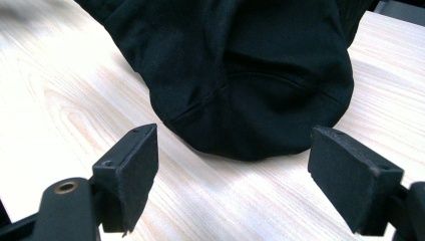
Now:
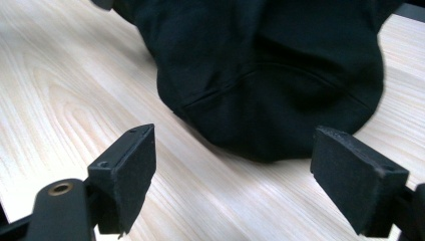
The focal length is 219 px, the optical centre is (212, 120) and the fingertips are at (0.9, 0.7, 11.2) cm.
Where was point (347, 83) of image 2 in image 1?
[317, 83]
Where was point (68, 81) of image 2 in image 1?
[63, 86]
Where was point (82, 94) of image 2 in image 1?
[77, 99]
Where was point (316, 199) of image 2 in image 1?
[301, 191]
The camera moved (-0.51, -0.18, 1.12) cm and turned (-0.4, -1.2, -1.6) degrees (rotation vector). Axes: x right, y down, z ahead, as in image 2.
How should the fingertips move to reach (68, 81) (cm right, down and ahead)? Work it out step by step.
Same point in image 1: (63, 86)
Lens distortion: small
Corrected for the turn = (63, 86) rotated by (0.4, 1.2, 1.6) degrees = (70, 81)
Shift in x = 70 - 68 = 2 px, too small to triangulate
Depth: about 23.2 cm
Right of the camera = (x - centre x) * depth / focal length = (68 - 212) * 23.2 / 219 = -15.3 cm
Down from the camera = (y - centre y) * depth / focal length = (81 - 120) * 23.2 / 219 = -4.1 cm
From the fingertips = (right, down, depth) - fingertips = (-15.3, -4.1, 23.2) - (0.9, 0.7, 11.2) = (-16.2, -4.8, 12.0) cm
If I closed now, would that point be between the fingertips? no
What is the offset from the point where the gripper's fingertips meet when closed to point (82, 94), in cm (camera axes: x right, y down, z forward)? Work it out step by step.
Same point in image 1: (77, 99)
Lens distortion: small
Corrected for the turn = (77, 99) rotated by (0.4, 1.2, 1.6) degrees = (84, 94)
Shift in x = 84 - 82 = 2 px, too small to triangulate
Depth: about 21.9 cm
Right of the camera = (x - centre x) * depth / focal length = (82 - 212) * 21.9 / 219 = -13.0 cm
Down from the camera = (y - centre y) * depth / focal length = (94 - 120) * 21.9 / 219 = -2.6 cm
From the fingertips = (right, down, depth) - fingertips = (-13.0, -2.6, 21.9) - (0.9, 0.7, 11.2) = (-13.9, -3.3, 10.7) cm
If I closed now, would that point be between the fingertips? no
